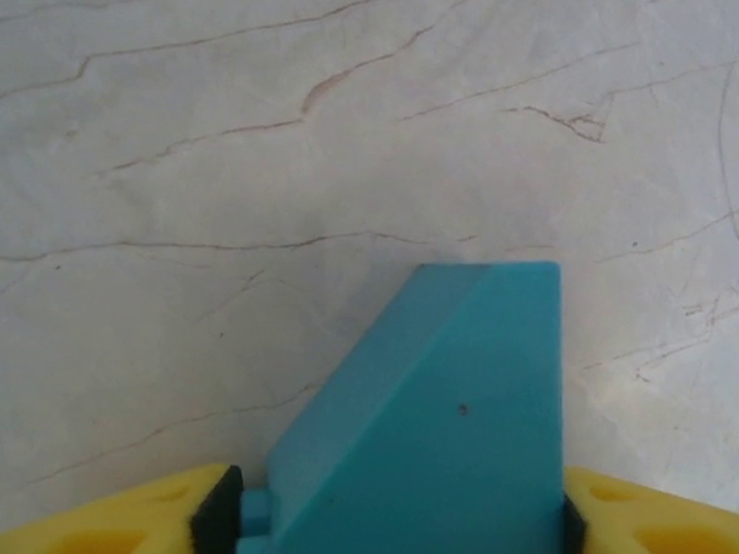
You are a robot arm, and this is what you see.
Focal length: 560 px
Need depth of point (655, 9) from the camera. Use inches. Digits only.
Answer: 4.3
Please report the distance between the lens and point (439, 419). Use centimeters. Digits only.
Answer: 6.9
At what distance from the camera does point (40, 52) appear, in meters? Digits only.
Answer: 0.086
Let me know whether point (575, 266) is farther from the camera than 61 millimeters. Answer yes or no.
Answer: Yes.
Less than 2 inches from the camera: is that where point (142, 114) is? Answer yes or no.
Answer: No.
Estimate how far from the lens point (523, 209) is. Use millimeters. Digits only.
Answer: 105
